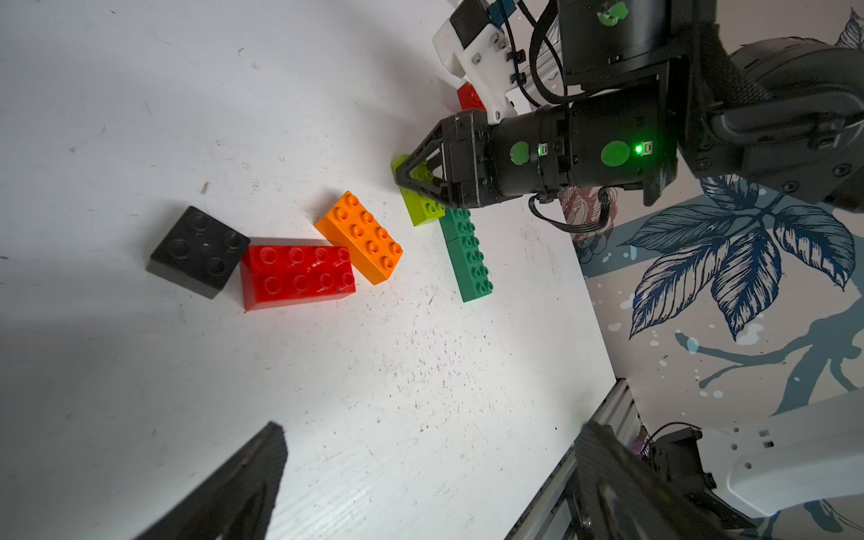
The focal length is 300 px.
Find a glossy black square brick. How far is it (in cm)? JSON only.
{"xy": [196, 255], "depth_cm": 14.8}
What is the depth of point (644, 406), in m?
0.653
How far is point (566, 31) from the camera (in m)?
0.171
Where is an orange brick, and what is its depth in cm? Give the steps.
Location: (349, 226)
Edge pixels: (332, 208), (393, 269)
Span in the image = √((393 - 332)² + (269 - 208)²) = 86 px
Real span ≈ 6.2 cm
Depth = focal length × real span / span in the image = 300 × 6.2 / 86 = 21.6 cm
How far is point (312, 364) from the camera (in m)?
0.194
